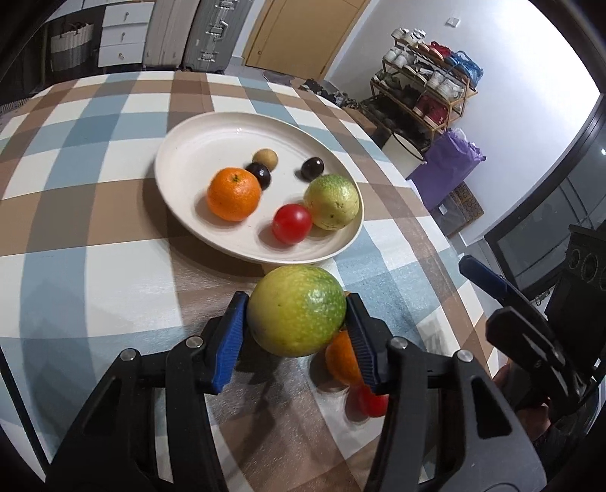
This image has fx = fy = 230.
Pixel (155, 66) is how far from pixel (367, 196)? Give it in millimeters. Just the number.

2059

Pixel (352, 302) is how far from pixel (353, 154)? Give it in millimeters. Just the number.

379

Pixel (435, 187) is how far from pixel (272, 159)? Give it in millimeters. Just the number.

1594

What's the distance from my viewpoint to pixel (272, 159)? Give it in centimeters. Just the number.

24.9

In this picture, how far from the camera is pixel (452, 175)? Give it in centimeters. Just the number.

131.0

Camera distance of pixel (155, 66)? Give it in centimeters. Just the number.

125.7

